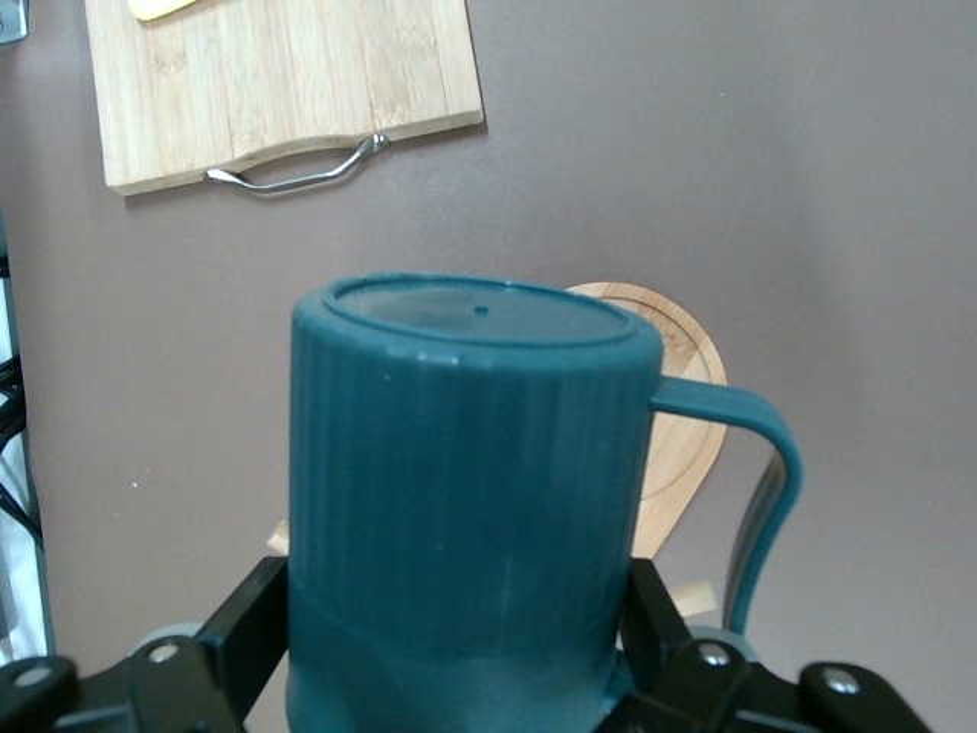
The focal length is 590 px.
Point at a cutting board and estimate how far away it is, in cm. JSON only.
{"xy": [235, 84], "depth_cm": 36.6}
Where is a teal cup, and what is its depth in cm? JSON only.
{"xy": [473, 413], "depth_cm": 10.0}
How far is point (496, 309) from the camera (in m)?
0.124
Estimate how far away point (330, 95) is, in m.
0.360
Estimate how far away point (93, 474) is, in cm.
37.4
